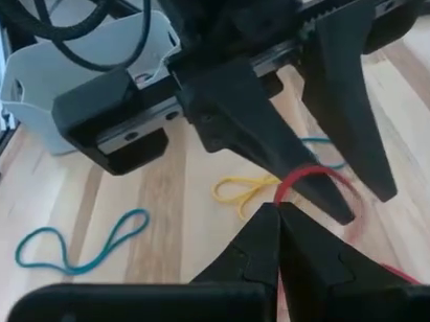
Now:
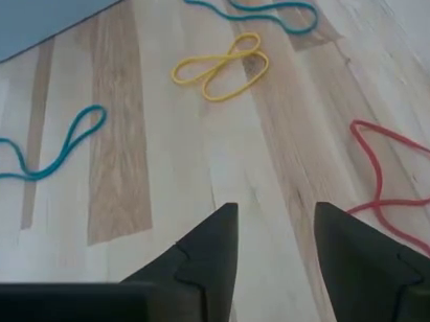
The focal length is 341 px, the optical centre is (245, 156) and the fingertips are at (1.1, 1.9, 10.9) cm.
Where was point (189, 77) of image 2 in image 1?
[228, 196]
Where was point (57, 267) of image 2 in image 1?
out of view
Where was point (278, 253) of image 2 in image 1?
out of view
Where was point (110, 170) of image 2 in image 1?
[144, 276]
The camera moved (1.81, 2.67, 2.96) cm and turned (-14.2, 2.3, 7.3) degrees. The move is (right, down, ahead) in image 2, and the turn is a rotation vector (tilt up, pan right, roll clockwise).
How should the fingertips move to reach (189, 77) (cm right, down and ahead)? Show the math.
Match in image 1: (228, 196)
Lens distortion: small
With the camera's turn undone = (228, 196) rotated by (14.2, -2.3, -7.3) degrees = (214, 114)
Shift in y = 114 − 77 = 37 px
Pixels from centre = 114 − 156 = -42 px
Depth = (focal length × move down − pixels from centre × move ahead) ÷ shift = (341 × 2.67 − (-42) × 2.96) ÷ 37 = (910.47 − (-124.32)) ÷ 37 = 1034.79 ÷ 37 = 28.0 cm
Right of the camera = (x − centre x) × depth ÷ focal length = (189 − 245) × 28.0 ÷ 341 = -4.6 cm
Down from the camera = (y − centre y) × depth ÷ focal length = (77 − 156) × 28.0 ÷ 341 = -6.5 cm
From the fingertips = (right, down, depth) − fingertips = (-4.6, -6.5, 28.0) − (1.1, 1.9, 10.9) = (-5.7, -8.4, 17.1) cm
Would closing now pinch that exact spot? no
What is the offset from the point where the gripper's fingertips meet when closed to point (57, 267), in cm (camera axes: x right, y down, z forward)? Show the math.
Match in image 1: out of view, so can't triangulate
Depth ≈ 22.0 cm
Right of the camera ≈ -12.3 cm
Down from the camera ≈ 7.2 cm
From the fingertips = (right, down, depth) − fingertips = (-12.3, 7.2, 22.0) − (1.1, 1.9, 10.9) = (-13.4, 5.3, 11.1) cm
Would closing now pinch that exact spot? no
